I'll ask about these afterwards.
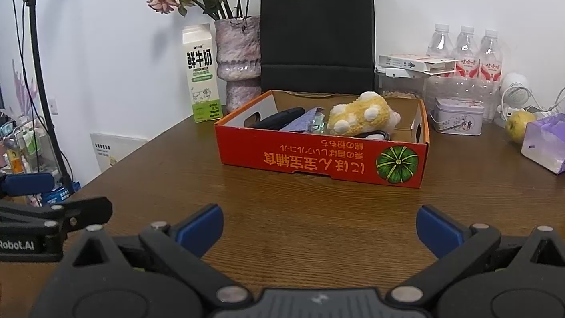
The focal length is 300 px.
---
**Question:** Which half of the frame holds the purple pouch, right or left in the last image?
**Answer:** Right

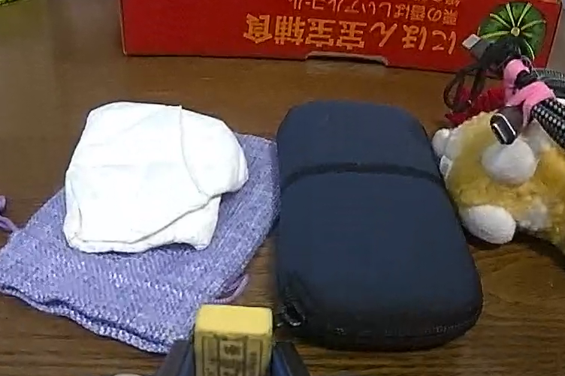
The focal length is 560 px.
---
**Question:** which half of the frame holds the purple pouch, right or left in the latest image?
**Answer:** Left

